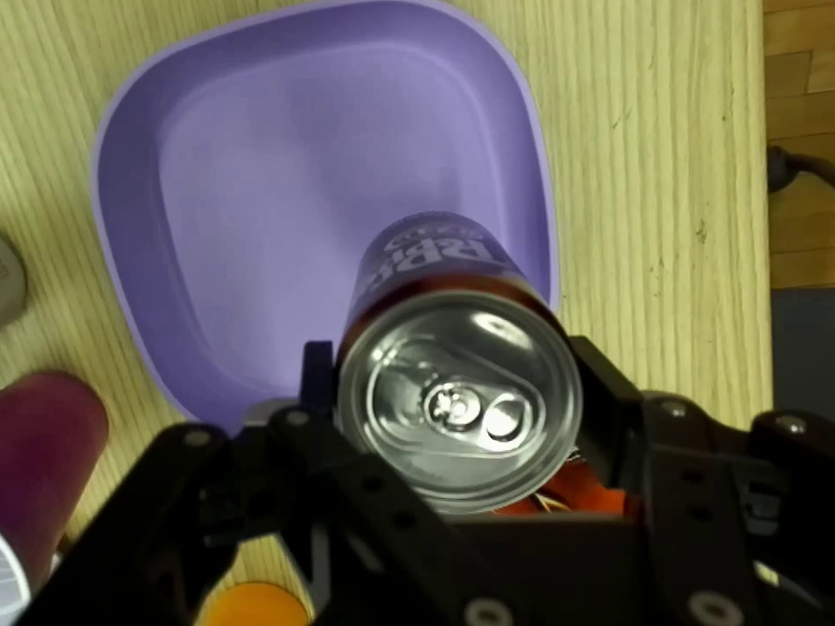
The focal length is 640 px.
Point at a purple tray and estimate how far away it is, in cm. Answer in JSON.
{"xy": [330, 118], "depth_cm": 27.7}
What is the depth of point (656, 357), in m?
0.305
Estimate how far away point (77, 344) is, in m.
0.319
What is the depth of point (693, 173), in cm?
27.9
